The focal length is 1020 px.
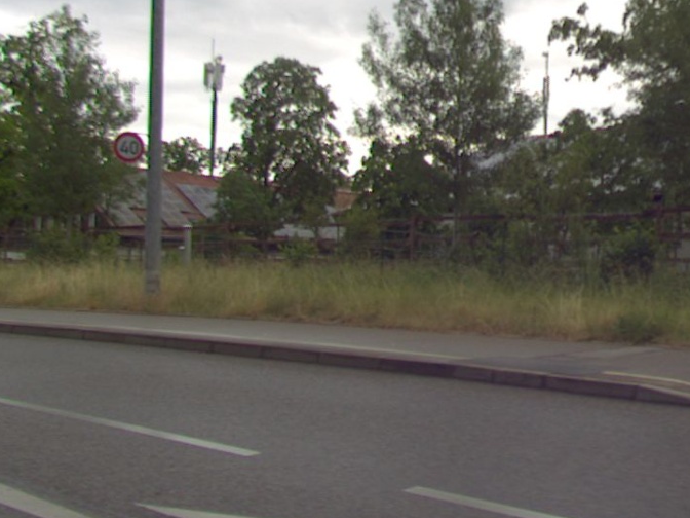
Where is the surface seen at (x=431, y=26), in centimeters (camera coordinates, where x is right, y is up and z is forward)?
(196, 508, 2294)

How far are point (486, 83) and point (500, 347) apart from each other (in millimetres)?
9852

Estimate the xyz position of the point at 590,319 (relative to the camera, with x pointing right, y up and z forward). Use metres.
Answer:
(3.22, -0.78, 13.11)

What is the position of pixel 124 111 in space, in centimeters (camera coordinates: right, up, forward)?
(-665, 450, 3394)

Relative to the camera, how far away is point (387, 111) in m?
22.7

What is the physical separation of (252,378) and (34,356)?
14.0ft

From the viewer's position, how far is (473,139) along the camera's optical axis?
2115 cm

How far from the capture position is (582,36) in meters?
49.8

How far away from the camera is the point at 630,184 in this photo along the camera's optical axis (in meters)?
47.0

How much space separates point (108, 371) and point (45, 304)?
1131cm

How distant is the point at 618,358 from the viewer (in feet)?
34.8

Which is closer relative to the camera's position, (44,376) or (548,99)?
(44,376)

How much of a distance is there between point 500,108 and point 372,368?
12.0m

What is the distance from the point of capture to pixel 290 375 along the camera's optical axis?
1090 centimetres

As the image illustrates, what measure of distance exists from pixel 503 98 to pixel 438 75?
126 inches

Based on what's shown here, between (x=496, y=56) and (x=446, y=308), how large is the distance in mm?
9082

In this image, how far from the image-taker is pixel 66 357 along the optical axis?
1366cm

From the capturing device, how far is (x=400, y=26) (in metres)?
23.2

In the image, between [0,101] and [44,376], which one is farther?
[0,101]

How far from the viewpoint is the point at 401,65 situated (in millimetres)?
23850

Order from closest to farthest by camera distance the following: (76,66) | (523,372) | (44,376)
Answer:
(523,372), (44,376), (76,66)

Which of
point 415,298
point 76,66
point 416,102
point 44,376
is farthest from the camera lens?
point 76,66

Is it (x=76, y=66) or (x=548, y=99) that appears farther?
(x=76, y=66)
